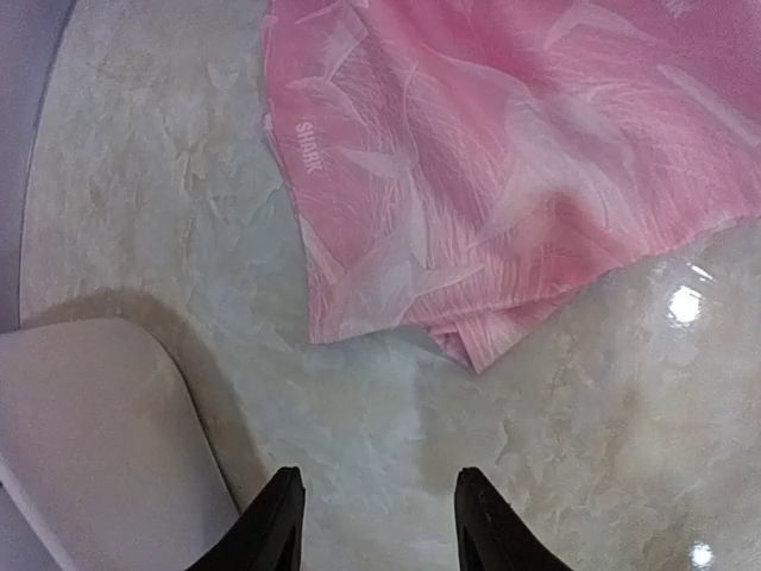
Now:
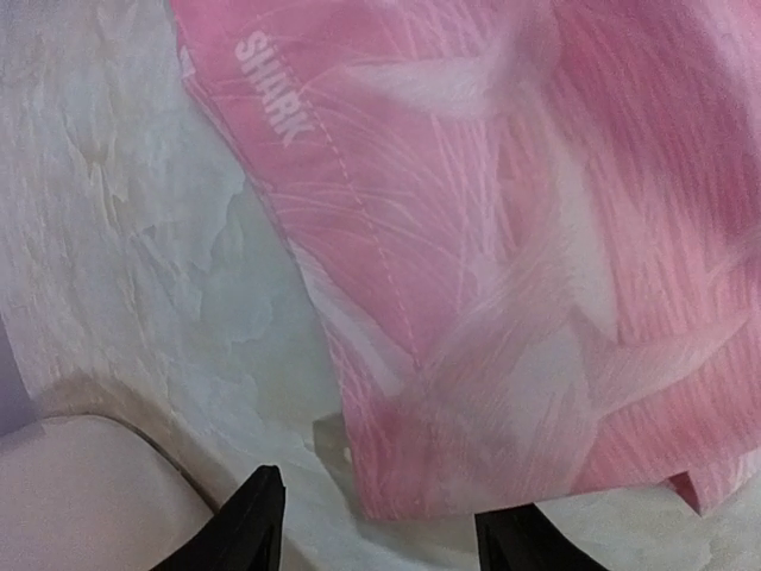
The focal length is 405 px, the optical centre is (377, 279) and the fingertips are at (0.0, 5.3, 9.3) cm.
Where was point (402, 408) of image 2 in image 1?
[335, 289]
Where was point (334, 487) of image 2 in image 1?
[286, 360]
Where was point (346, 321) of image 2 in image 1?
[317, 252]
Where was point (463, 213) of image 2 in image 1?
[374, 213]
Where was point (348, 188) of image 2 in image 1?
[331, 196]
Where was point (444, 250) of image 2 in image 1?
[364, 226]
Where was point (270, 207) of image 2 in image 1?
[293, 197]
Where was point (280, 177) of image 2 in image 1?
[301, 185]
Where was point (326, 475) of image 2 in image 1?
[283, 350]
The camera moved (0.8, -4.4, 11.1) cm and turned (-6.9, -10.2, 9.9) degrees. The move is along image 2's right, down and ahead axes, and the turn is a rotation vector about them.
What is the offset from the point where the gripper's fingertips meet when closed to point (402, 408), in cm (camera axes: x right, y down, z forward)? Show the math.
Match in image 1: (335, 289)
Lens distortion: small
Without the rotation = (335, 289) rotated by (6.9, 10.2, -9.9) degrees = (405, 241)
Parallax in y = 241 − 408 = -167 px
Pixels from centre = 241 − 279 = -38 px
Depth = (focal length × move down − pixels from centre × move ahead) / parallax = (405 × (-4.4) − (-38) × 11.1) / (-167) = (-1782 − (-421.8)) / (-167) = -1360.2 / (-167) = 8.1 cm
Right of the camera = (x − centre x) × depth / focal length = (402 − 377) × 8.1 / 405 = 0.5 cm
Down from the camera = (y − centre y) × depth / focal length = (408 − 279) × 8.1 / 405 = 2.6 cm
From the fingertips = (right, down, depth) − fingertips = (0.5, 2.6, 8.1) − (0.0, 5.3, 9.3) = (0.5, -2.7, -1.2) cm
Is that point where the fingertips would close? no
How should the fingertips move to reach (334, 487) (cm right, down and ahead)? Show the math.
Match in image 1: (286, 360)
Lens distortion: too large to triangulate
Estimated depth ≈ 11.7 cm
Right of the camera ≈ -1.4 cm
Down from the camera ≈ 6.6 cm
From the fingertips = (right, down, depth) − fingertips = (-1.4, 6.6, 11.7) − (0.0, 5.3, 9.3) = (-1.4, 1.3, 2.4) cm
Is that point where the fingertips would close? no
